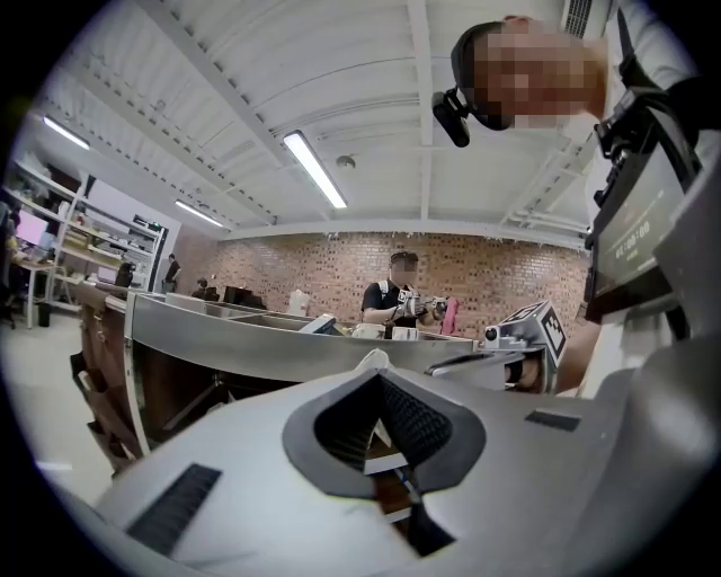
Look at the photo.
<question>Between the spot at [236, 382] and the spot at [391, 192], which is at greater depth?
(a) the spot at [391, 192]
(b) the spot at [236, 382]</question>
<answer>a</answer>
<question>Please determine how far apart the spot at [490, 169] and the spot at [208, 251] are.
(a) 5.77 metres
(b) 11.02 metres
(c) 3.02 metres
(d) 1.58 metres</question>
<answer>a</answer>
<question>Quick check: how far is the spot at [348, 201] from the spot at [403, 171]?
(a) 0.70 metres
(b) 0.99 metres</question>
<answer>b</answer>
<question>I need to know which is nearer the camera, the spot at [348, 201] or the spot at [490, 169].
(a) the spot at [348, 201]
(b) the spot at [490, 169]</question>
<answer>b</answer>
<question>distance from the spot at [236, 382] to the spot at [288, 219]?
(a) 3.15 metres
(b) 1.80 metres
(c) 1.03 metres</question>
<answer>a</answer>
